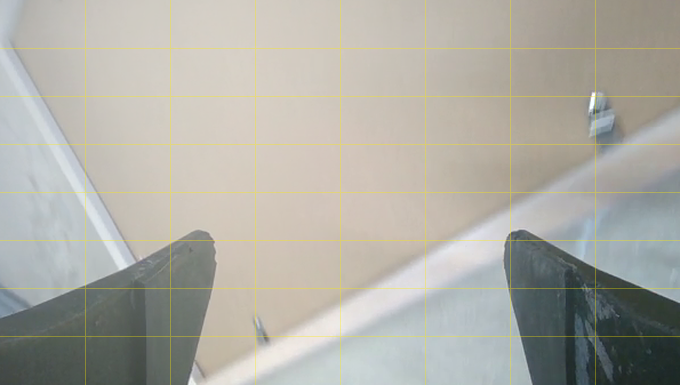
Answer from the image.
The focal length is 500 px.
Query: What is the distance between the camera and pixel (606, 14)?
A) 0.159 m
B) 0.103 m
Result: A
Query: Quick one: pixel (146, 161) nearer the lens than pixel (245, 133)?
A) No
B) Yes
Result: A
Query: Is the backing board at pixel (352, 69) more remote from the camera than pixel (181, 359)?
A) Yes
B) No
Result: A
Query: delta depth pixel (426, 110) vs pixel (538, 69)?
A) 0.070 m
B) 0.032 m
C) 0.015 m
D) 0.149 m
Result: B
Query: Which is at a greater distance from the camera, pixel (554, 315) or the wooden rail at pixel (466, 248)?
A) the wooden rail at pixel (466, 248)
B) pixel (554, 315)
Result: A
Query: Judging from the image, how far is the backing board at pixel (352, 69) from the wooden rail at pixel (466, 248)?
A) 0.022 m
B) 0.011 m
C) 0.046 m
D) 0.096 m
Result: D
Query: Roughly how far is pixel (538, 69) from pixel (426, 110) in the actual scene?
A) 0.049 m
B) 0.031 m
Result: A
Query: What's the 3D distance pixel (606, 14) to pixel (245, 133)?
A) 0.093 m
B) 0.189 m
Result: B
